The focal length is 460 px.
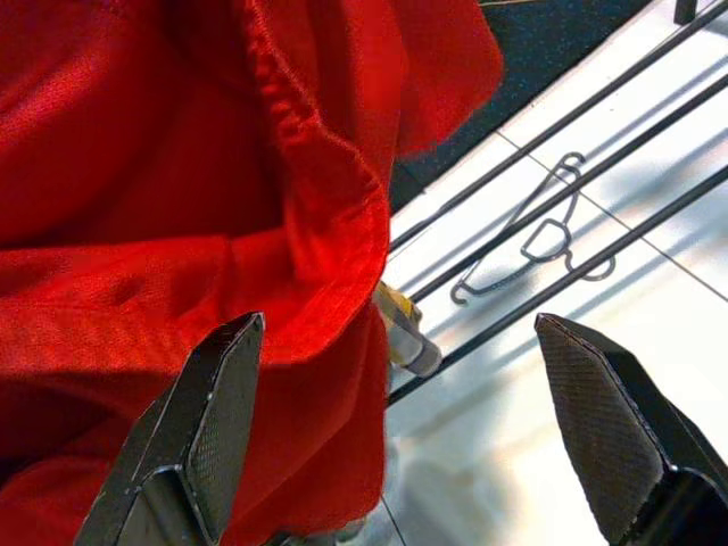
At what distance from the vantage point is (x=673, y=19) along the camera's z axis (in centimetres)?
87.5

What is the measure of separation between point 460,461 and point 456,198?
0.454 metres

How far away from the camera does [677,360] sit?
0.603 metres

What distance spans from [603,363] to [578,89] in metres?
0.967

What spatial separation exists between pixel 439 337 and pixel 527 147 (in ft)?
1.226

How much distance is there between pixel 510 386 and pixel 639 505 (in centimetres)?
65.1

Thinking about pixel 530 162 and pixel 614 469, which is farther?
pixel 530 162

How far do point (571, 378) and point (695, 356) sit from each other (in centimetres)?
63.7

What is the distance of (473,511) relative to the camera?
0.629 metres

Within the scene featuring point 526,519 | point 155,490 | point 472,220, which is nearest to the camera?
point 155,490

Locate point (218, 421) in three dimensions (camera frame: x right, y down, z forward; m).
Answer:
(-0.025, 0.026, 0.078)

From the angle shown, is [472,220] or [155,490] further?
[472,220]

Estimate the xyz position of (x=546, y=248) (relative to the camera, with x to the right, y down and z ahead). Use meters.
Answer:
(0.300, -0.032, 0.762)

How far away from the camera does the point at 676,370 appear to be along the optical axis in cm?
59.7

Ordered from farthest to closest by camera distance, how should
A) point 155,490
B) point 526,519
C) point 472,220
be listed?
point 472,220
point 526,519
point 155,490

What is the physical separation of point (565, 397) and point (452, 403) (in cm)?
64.4

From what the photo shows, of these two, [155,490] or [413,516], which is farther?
[413,516]

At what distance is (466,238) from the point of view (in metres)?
0.832

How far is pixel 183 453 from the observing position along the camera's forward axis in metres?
0.067

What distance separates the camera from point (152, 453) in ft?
0.221

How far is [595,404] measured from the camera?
86 mm

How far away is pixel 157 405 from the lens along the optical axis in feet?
0.248

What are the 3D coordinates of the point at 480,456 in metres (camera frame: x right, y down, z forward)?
(0.164, 0.272, 0.656)
